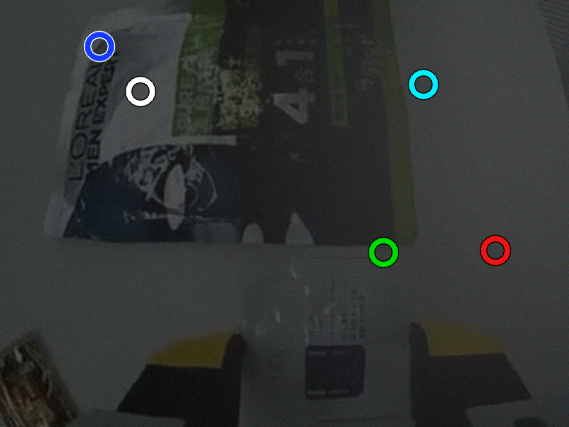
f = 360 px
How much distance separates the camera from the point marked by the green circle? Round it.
Maybe 13 cm.
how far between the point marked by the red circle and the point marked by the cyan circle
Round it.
Looks like 8 cm.
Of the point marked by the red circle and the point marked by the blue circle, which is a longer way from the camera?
The point marked by the blue circle lies farther out.
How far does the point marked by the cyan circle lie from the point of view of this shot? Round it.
Somewhere near 14 cm.
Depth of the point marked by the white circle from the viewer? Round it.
About 14 cm from the camera.
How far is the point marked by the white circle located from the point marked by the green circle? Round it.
12 cm or so.
